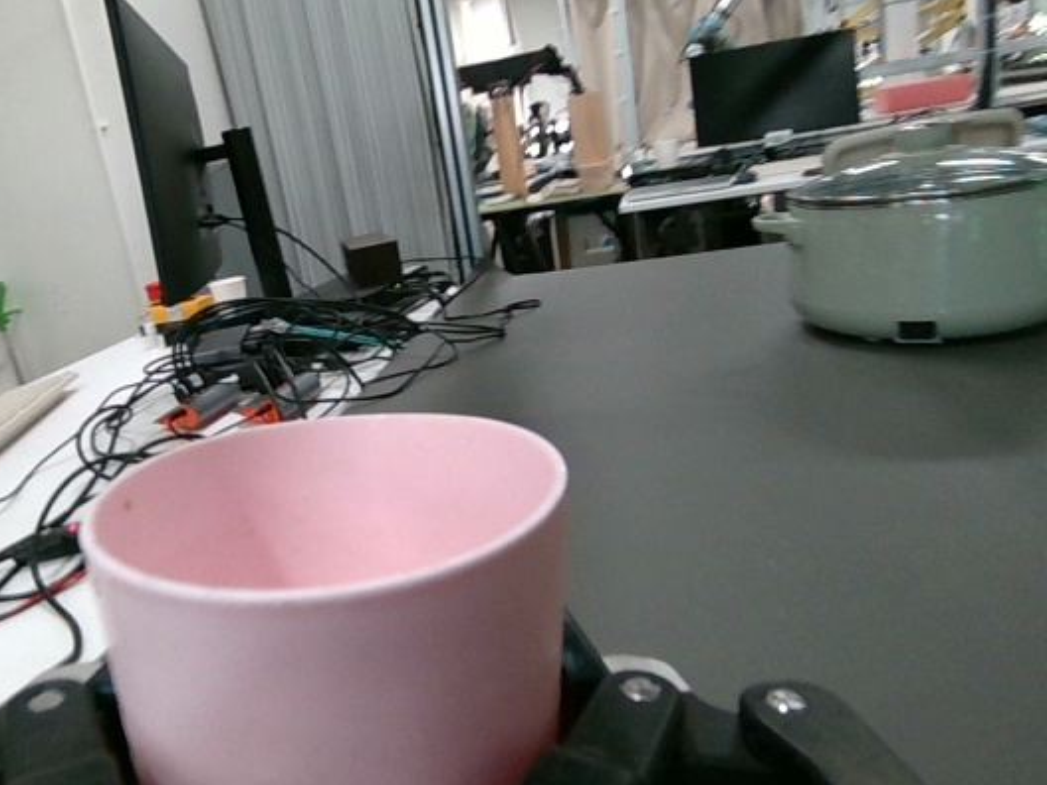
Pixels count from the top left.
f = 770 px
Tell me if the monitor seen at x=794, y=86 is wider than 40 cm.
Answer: No
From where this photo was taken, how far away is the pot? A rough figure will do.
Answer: 66 cm
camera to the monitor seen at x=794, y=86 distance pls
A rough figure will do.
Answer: 267 cm
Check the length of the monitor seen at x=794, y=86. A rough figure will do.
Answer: 57 cm
